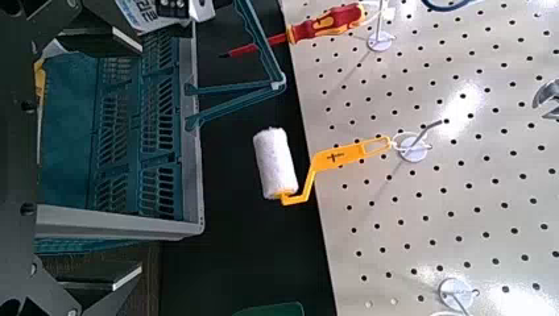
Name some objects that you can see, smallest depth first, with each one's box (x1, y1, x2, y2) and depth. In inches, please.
- metal pegboard hook: [439, 278, 480, 316], 12.4 in
- white pegboard: [291, 0, 559, 316], 13.1 in
- yellow paint roller: [253, 128, 392, 205], 13.1 in
- red yellow screwdriver: [220, 3, 367, 58], 14.0 in
- metal pegboard hook: [393, 120, 443, 162], 14.4 in
- metal pegboard hook: [368, 0, 396, 51], 16.6 in

